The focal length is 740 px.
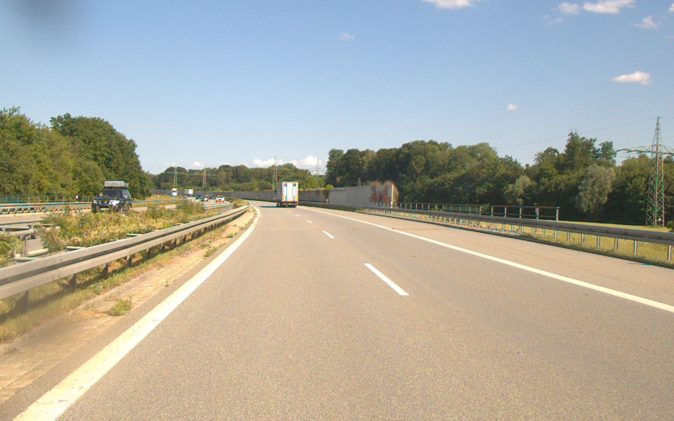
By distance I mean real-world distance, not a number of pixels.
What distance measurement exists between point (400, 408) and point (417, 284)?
7.99 metres

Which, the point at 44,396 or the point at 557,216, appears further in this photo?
the point at 557,216

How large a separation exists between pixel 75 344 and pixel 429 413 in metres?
4.21

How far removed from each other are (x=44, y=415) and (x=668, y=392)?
15.8 ft

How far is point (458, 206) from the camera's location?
47.3m

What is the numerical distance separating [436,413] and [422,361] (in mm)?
1653

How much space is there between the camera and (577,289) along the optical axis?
13002mm

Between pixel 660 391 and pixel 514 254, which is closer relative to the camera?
pixel 660 391

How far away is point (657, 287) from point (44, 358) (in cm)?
1052

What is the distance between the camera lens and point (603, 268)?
55.8ft

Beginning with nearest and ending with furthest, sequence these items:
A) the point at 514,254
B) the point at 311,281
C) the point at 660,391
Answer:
the point at 660,391, the point at 311,281, the point at 514,254

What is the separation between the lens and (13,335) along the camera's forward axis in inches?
305

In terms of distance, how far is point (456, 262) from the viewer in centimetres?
1840

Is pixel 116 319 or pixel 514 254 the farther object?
pixel 514 254

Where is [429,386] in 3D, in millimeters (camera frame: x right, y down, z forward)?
(763, 1385, 6156)

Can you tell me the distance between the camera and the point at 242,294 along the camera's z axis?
1172 cm

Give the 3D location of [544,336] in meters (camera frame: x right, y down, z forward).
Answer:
(2.33, 1.36, 8.44)

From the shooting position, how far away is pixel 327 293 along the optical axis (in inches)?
473

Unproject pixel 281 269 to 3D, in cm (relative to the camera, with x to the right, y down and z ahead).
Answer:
(-121, 122, 1593)

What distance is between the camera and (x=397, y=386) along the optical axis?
6.17 meters

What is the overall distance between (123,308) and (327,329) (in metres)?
2.97

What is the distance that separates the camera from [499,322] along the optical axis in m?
9.41

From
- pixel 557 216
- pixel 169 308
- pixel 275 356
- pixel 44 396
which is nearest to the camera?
pixel 44 396
